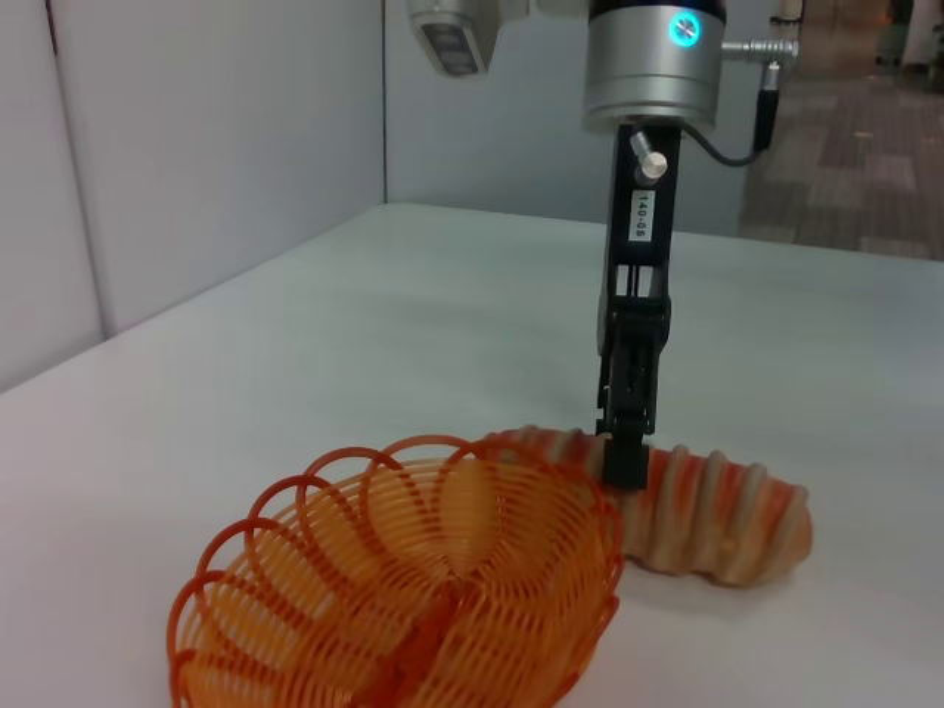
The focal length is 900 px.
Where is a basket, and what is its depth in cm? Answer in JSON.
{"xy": [450, 581], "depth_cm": 34.4}
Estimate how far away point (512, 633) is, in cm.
31.8
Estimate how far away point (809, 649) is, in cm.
32.6
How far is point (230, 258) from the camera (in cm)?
68.5
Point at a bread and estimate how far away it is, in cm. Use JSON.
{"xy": [713, 516], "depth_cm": 35.3}
